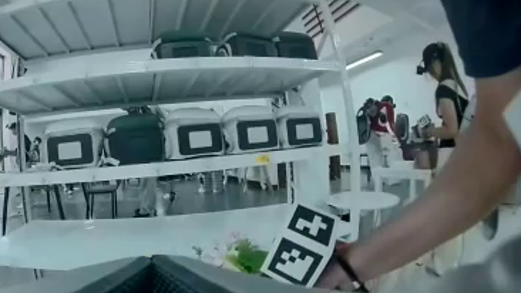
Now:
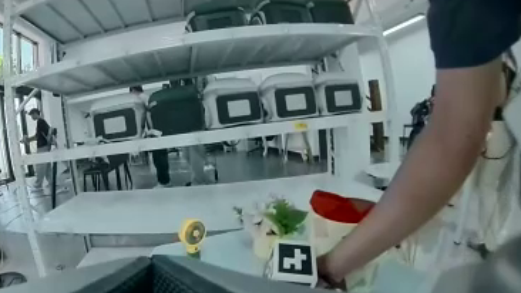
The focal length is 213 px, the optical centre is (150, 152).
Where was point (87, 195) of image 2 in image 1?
[39, 223]
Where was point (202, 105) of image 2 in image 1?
[163, 135]
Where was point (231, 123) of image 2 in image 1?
[192, 154]
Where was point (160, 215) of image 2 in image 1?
[116, 247]
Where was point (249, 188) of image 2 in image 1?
[210, 221]
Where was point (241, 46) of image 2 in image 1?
[205, 76]
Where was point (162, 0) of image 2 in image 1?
[130, 25]
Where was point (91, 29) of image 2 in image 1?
[56, 47]
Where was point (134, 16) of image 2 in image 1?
[101, 39]
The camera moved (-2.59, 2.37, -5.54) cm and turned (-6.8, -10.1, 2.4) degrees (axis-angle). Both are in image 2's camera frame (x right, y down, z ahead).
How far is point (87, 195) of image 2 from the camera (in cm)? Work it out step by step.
Match in image 1: (39, 223)
Lens distortion: too large to triangulate
Estimated depth ≈ 155.9 cm
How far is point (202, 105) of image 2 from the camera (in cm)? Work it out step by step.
Match in image 1: (163, 135)
Lens distortion: small
With the camera's turn undone = (163, 135) rotated by (6.8, 10.1, -2.4) degrees = (201, 107)
Parallax in y = 107 − 105 = 2 px, too small to triangulate
Estimated depth ≈ 105.2 cm
